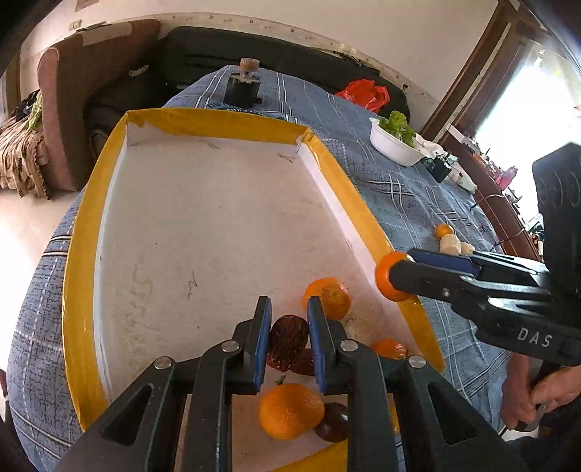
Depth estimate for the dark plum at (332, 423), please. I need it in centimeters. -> Somewhere near 10.0 centimeters.
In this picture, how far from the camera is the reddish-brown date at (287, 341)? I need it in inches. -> Depth: 4.3 inches.
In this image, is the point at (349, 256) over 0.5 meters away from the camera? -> nope
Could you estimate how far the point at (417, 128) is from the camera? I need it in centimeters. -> Maybe 157.7 centimeters.
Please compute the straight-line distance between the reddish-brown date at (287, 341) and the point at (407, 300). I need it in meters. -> About 0.117 meters apart.
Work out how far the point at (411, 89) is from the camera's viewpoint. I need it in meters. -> 1.330 meters from the camera.
